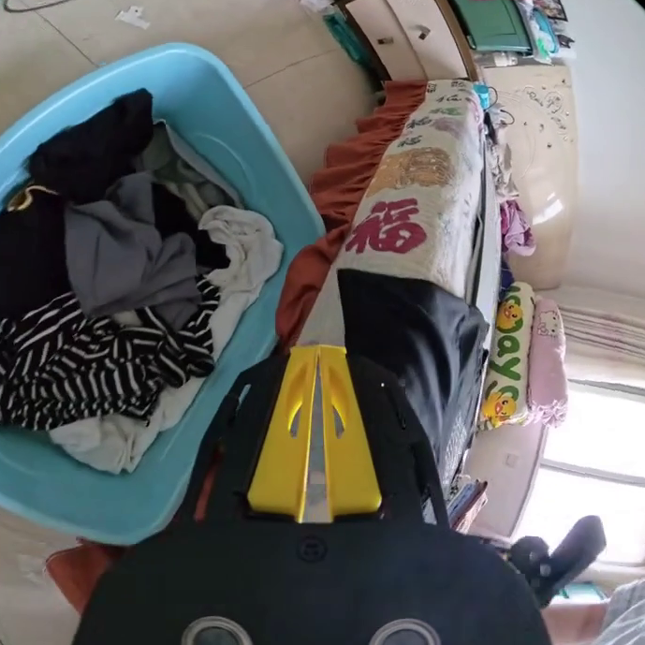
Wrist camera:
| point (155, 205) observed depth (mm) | 399 |
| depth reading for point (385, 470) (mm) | 66 |
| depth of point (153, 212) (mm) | 328 |
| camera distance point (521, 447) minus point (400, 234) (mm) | 1339 |
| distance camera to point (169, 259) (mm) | 369 |
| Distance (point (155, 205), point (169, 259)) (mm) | 136 |
